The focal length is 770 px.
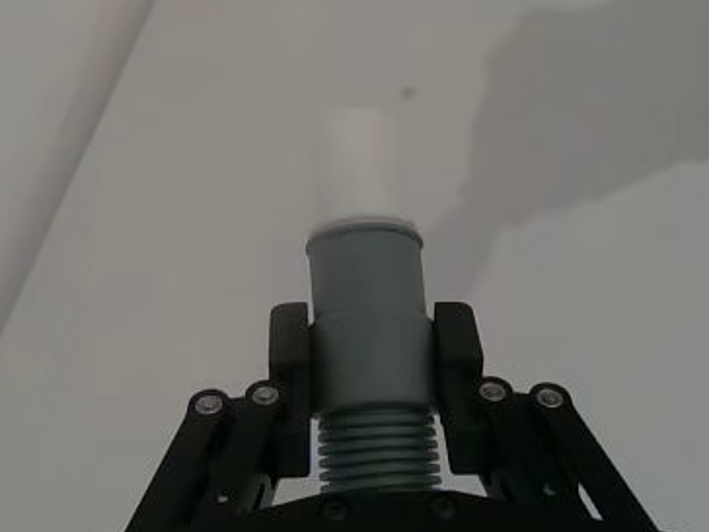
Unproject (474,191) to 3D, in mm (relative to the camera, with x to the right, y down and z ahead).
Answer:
(48, -30, 311)

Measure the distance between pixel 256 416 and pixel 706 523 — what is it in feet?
0.522

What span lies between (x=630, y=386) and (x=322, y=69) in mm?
203

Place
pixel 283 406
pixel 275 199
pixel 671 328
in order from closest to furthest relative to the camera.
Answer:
1. pixel 283 406
2. pixel 671 328
3. pixel 275 199

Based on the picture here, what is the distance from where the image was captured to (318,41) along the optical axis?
1.221ft

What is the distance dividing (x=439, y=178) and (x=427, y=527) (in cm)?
22.6

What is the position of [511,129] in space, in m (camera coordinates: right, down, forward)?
(0.064, -0.056, 0.314)

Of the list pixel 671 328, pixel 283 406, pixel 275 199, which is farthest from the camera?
pixel 275 199

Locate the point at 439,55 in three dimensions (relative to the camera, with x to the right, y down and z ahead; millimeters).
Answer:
(38, -94, 339)

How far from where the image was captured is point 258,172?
36.1 cm

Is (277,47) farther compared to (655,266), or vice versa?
(277,47)

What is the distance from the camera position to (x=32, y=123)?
0.417 metres

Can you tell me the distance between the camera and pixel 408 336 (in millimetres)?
152

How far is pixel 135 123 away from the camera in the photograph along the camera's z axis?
1.317 feet

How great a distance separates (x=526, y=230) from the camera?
0.296 metres

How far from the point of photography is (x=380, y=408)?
14.7 cm

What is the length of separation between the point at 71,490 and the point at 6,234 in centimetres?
15.0

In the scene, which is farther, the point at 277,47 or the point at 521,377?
the point at 277,47

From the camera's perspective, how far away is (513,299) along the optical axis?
28.8cm

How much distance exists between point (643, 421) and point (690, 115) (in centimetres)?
11.5

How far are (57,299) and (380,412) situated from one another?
0.910 feet

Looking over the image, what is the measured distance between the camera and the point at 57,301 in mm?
379
